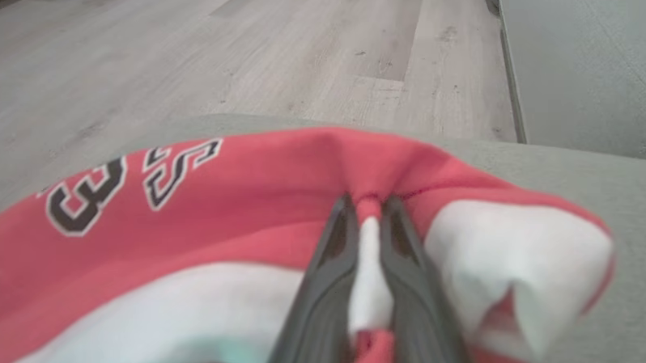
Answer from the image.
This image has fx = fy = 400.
**Question:** distance from camera to the point at (399, 94)? Use m.
**Answer:** 1.01 metres

**Question:** distance from camera to the point at (473, 65)? Use m.
**Answer:** 1.12 metres

**Question:** distance from camera to the point at (327, 190)? Use m.
**Answer:** 0.12 metres

**Question:** distance from camera to the point at (359, 120)? Use m.
**Answer:** 0.92 metres

**Question:** distance from camera to the point at (261, 26)? Use m.
**Answer:** 1.34 metres

**Question:** distance from camera to the point at (372, 43)? Use m.
**Answer:** 1.24 metres

**Question:** Tell me the distance from the viewpoint to the point at (364, 10). Use m.
**Answer:** 1.46 metres

